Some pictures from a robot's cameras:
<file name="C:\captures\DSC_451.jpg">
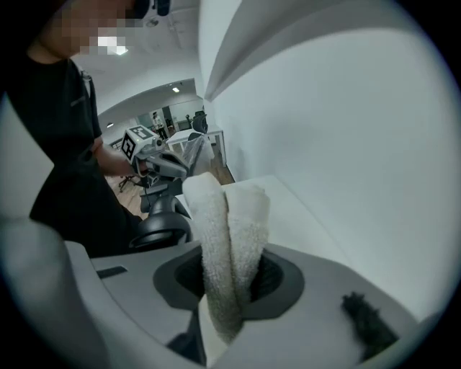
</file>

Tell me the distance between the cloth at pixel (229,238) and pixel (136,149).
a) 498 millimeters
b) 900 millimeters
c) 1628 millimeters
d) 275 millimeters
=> d
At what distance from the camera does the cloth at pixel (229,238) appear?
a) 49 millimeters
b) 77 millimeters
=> b
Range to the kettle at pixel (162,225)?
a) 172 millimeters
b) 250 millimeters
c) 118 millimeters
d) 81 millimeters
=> c
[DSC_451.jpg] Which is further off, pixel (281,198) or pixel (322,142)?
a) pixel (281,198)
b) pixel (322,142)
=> a
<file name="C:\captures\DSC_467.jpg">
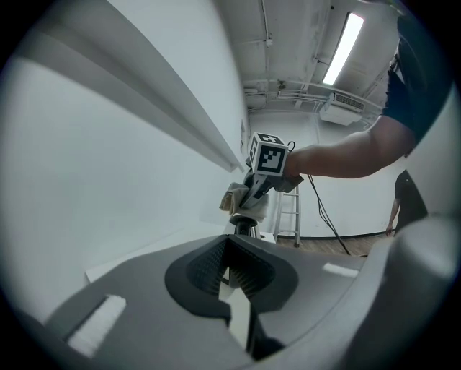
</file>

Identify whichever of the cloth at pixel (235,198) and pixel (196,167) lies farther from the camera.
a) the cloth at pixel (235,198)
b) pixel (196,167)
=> b
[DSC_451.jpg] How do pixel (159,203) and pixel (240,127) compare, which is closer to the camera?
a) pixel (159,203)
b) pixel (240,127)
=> a
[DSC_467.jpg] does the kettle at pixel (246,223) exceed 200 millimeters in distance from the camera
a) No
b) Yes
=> b
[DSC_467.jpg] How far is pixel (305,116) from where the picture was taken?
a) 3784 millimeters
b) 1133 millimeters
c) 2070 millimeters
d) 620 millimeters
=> c
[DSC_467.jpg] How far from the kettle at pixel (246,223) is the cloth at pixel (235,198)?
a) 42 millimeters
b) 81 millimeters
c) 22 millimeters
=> b
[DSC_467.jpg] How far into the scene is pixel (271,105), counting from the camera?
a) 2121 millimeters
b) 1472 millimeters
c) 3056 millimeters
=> a
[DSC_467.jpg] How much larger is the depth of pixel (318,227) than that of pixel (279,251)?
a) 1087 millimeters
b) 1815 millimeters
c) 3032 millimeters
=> b
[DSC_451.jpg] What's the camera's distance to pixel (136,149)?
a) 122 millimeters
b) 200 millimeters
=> b
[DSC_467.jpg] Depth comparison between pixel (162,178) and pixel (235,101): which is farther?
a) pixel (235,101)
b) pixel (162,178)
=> a
